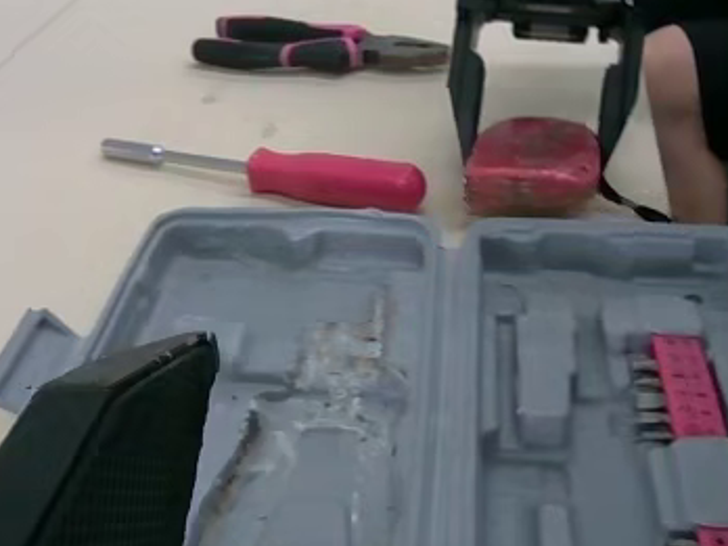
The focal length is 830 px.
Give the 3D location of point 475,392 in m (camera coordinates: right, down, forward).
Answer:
(0.036, 0.038, 0.260)

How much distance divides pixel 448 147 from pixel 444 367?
0.574 feet

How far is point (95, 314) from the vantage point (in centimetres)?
33.4

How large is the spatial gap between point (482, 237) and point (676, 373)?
0.313 ft

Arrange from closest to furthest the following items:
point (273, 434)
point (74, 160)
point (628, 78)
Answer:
point (273, 434) < point (628, 78) < point (74, 160)

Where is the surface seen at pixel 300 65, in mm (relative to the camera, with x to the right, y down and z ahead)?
(-37, -122, 492)

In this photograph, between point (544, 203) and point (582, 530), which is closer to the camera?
point (582, 530)

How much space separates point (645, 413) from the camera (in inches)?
10.03

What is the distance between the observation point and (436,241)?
1.064 ft

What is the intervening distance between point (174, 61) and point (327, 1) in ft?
0.42

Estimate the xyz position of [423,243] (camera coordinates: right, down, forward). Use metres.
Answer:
(0.024, -0.011, 0.328)

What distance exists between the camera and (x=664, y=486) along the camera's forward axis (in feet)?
0.76

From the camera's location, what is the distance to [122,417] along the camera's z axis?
0.242 feet

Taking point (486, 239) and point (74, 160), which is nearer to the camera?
point (486, 239)

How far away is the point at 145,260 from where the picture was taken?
327mm

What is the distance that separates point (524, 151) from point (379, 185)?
6.6cm

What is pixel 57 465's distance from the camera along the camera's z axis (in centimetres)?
6.6

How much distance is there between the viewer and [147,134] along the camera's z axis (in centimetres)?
44.8

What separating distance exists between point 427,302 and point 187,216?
11.1 cm

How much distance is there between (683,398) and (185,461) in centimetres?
20.4

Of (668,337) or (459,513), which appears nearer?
(459,513)

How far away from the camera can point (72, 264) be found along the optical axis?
14.17 inches

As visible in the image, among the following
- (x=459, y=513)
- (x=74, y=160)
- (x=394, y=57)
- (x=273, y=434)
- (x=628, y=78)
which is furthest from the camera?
(x=394, y=57)
